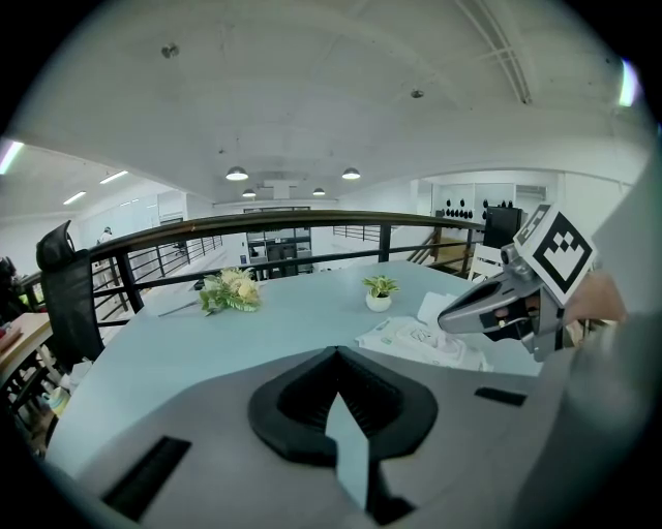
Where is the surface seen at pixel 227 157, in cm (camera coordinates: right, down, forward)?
(-308.3, -319.5, 342.4)

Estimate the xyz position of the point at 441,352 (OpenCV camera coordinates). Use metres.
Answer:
(0.143, 0.114, 0.169)

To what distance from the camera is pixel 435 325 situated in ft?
0.732

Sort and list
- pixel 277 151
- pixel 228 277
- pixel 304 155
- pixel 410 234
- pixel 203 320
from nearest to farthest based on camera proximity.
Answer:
pixel 203 320 → pixel 228 277 → pixel 410 234 → pixel 277 151 → pixel 304 155

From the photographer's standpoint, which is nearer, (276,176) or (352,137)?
(352,137)

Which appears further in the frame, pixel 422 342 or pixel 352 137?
pixel 352 137

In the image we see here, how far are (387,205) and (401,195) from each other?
0.568 meters

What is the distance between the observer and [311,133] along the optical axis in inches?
128.23

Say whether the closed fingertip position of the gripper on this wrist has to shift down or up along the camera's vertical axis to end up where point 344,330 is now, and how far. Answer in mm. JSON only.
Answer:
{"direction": "down", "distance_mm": 72}

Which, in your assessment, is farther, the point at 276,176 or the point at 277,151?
the point at 276,176

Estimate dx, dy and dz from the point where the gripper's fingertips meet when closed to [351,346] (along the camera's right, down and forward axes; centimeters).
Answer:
(2.2, 8.4, 14.4)

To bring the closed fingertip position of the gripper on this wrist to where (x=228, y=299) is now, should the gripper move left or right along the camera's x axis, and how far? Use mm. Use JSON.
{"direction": "left", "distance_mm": 281}

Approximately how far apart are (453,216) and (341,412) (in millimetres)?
5814

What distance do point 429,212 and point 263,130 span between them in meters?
5.411

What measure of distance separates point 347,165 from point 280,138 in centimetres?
243.4

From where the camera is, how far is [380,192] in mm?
4775

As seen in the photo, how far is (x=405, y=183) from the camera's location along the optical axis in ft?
13.126

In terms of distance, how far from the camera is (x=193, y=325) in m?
0.282

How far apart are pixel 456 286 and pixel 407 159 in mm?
4175

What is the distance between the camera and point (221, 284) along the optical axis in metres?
0.371

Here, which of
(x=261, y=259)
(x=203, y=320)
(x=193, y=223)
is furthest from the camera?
(x=261, y=259)

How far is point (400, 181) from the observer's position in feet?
13.303

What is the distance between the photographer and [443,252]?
3576 mm

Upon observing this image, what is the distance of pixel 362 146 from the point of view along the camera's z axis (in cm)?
377.4

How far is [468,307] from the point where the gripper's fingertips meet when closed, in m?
0.153

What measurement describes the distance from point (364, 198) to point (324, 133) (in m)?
2.635

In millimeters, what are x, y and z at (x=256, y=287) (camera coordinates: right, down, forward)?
(-212, 54, 398)
